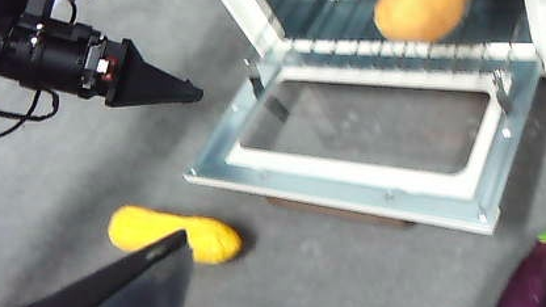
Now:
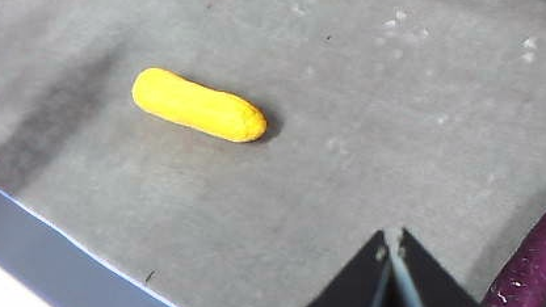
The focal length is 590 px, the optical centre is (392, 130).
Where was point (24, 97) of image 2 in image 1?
[4, 258]
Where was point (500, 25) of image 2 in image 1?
[444, 111]
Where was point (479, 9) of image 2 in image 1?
[423, 101]
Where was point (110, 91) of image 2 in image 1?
[88, 237]
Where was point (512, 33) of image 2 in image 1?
[455, 115]
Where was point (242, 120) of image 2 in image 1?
[217, 241]
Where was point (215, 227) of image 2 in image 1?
out of view
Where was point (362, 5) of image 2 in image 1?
[318, 115]
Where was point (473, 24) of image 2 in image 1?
[420, 114]
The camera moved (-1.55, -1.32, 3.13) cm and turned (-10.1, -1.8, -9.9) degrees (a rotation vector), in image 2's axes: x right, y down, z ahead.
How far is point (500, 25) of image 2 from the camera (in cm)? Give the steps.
In image 1: (444, 111)
Lens distortion: small
Without the rotation = (444, 111) rotated by (10.1, 1.8, 9.9) degrees = (476, 17)
Parallax in x = 476 − 500 = -24 px
Pixels from centre = 476 − 392 = 84 px
Depth = (focal length × move right − pixels from centre × move ahead) / parallax = (590 × (-1.55) − 84 × 3.13) / (-24) = (-914.5 − 262.92) / (-24) = -1177.42 / (-24) = 49.1 cm
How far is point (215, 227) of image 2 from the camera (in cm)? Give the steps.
In image 1: out of view, so can't triangulate
Depth ≈ 45.8 cm
